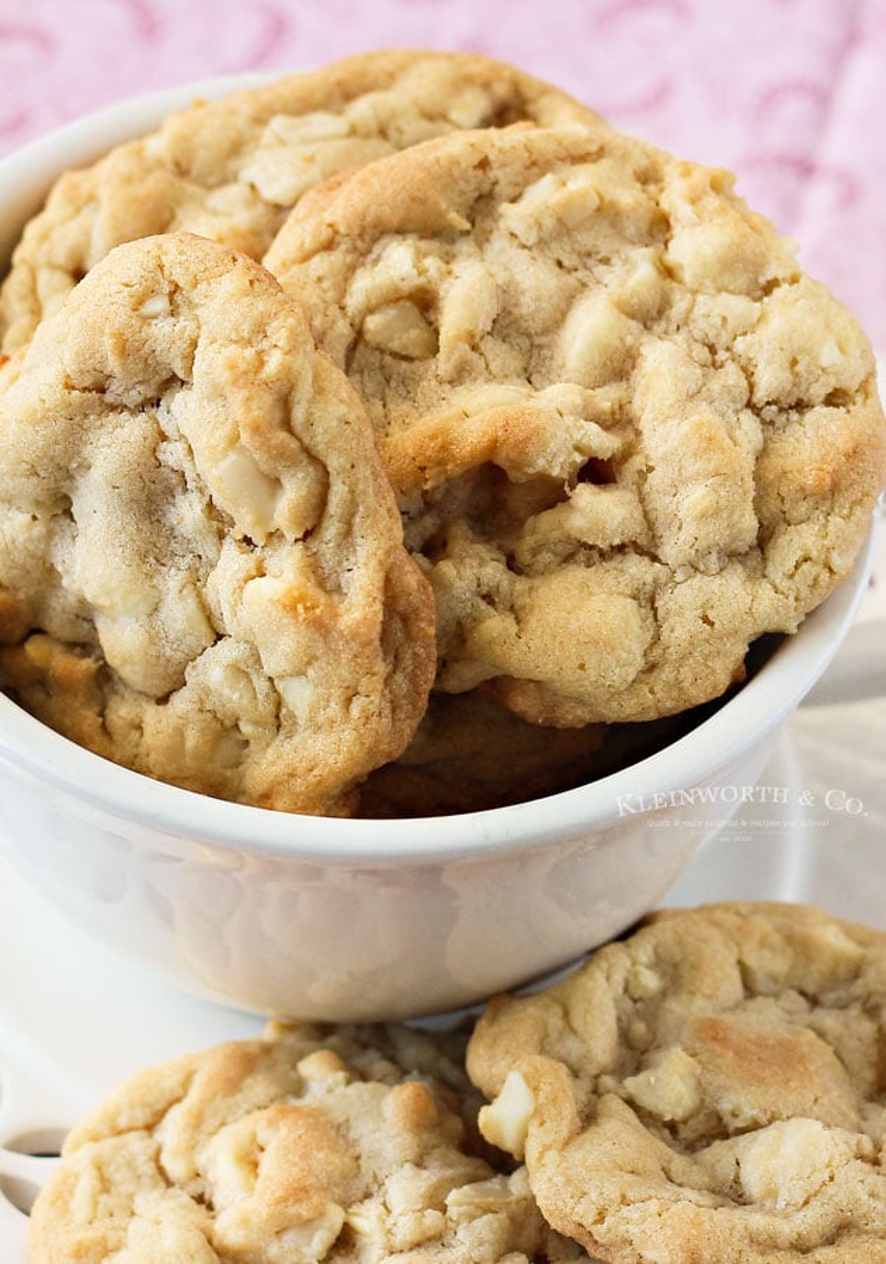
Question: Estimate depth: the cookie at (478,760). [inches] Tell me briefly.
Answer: Along the camera's viewing axis, the cookie at (478,760) is 13.6 in out.

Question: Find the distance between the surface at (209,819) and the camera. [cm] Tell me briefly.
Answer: Along the camera's viewing axis, the surface at (209,819) is 31.3 cm out.

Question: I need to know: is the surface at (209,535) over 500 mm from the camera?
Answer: no

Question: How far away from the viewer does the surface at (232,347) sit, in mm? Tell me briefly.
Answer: The distance from the camera to the surface at (232,347) is 309 mm.

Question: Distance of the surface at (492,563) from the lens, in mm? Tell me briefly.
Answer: The estimated depth of the surface at (492,563) from the camera is 330 mm.

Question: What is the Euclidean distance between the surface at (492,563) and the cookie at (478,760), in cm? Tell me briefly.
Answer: Straight-line distance, the surface at (492,563) to the cookie at (478,760): 3.2 cm.

